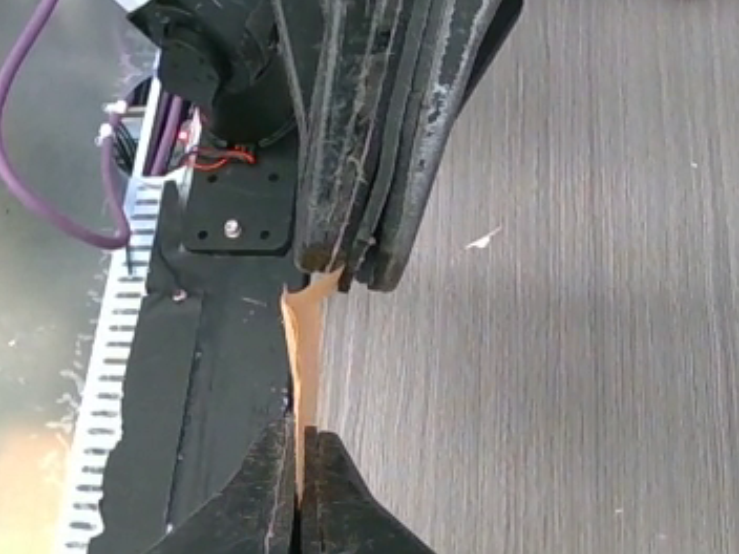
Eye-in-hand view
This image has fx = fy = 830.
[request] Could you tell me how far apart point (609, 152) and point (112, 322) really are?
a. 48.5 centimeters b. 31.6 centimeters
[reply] b.
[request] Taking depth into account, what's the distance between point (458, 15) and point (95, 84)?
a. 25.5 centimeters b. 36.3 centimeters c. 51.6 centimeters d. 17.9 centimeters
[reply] c.
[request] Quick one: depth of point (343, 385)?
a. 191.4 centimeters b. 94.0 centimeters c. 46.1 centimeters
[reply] c.
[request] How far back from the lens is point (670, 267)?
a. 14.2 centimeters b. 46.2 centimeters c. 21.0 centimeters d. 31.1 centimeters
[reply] b.
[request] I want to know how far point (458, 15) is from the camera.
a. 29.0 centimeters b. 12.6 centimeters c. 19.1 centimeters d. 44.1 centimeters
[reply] b.
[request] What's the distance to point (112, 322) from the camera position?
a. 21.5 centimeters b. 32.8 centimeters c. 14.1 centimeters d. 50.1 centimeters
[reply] d.
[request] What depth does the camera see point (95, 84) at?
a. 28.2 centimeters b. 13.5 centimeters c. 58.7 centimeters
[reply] c.
